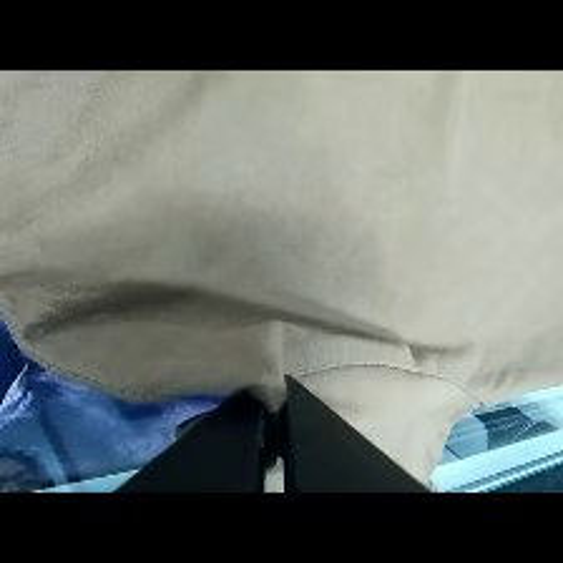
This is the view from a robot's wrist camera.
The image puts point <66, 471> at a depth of 21 cm.
